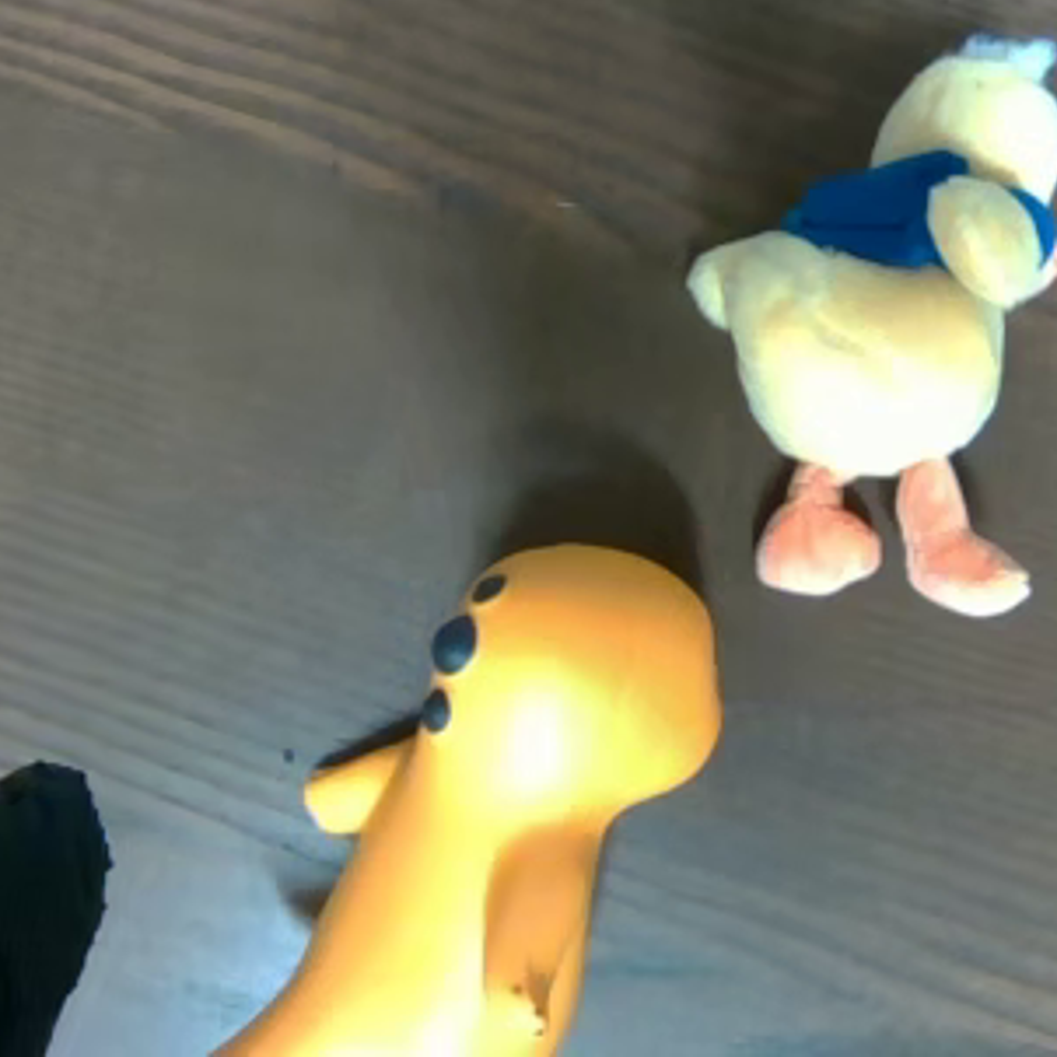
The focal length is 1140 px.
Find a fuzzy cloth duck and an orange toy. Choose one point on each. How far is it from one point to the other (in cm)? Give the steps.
Fuzzy cloth duck: pixel (859, 299), depth ≈ 26.0 cm
Orange toy: pixel (568, 722), depth ≈ 24.2 cm
Difference in the image plane ≈ 11.3 cm
Depth difference = 26.0 − 24.2 = 1.8 cm
Straight-line distance = √(difference in the image plane² + depth difference²) = √(11.3² + 1.8²) = 11.4 cm
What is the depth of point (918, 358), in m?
0.26
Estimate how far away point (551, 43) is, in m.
0.33
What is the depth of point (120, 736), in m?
0.29
